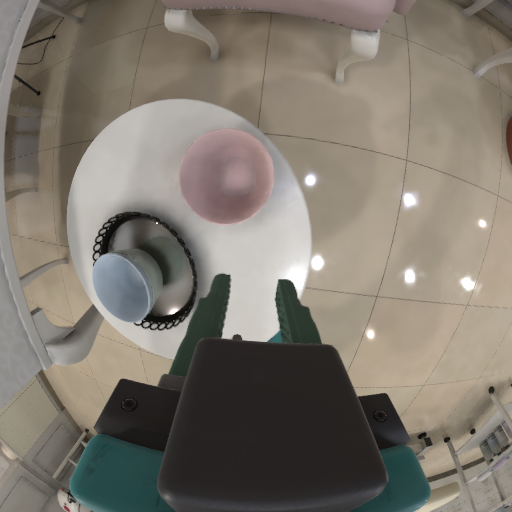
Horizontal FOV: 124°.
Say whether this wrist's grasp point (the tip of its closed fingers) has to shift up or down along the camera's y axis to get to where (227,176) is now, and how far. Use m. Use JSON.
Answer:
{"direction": "up", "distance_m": 0.130}

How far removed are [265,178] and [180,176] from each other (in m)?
0.104

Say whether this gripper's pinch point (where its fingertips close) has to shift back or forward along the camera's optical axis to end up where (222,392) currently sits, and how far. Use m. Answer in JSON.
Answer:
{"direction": "back", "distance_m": 0.133}

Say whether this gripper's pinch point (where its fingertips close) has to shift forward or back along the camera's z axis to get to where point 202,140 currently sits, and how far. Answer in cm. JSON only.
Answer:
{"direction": "forward", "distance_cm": 7.5}

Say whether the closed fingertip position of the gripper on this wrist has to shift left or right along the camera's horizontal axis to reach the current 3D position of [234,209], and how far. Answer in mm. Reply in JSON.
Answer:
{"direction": "left", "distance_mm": 26}

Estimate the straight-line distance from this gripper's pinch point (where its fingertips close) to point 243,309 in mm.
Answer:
214

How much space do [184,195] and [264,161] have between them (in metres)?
0.102

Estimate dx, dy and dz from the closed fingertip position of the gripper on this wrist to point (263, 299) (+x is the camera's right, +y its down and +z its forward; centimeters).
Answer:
(1.3, 4.5, 19.3)

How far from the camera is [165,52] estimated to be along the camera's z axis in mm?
606

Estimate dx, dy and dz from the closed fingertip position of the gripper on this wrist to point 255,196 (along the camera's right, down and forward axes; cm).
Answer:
(0.1, -9.9, 13.1)

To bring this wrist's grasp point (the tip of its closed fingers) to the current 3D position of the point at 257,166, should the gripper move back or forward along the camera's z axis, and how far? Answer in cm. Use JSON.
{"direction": "forward", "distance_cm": 12.4}

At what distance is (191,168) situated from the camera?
267mm

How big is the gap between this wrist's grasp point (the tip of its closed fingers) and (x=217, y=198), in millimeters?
178

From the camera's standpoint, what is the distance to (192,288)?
0.368m

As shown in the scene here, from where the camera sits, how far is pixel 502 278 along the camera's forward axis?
67.9 centimetres

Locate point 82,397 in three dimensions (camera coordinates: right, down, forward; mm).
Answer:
(-1528, 1246, 1428)

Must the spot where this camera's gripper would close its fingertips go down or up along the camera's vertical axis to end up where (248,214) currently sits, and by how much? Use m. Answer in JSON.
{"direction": "up", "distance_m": 0.069}

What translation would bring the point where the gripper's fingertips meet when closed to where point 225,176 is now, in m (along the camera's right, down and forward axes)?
(-0.039, -0.130, 0.140)

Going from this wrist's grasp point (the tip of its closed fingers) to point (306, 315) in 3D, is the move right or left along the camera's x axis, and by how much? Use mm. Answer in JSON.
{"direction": "right", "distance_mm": 28}

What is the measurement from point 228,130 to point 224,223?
105mm
